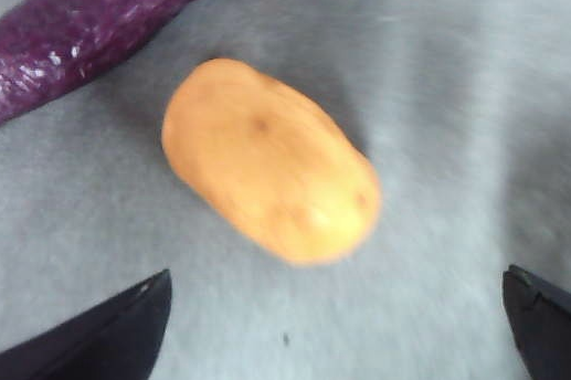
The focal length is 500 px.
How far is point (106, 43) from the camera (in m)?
0.197
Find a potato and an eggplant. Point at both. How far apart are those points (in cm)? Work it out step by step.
Potato: at (270, 159), depth ≈ 18.3 cm
Eggplant: at (99, 12), depth ≈ 19.5 cm
Gap in the image plane ≈ 8.9 cm
Depth gap = 19.5 - 18.3 = 1.2 cm
Straight-line distance = √(gap in the image plane² + depth gap²) = √(8.9² + 1.2²) = 9.0 cm
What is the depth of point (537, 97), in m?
0.283
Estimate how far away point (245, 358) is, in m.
0.229
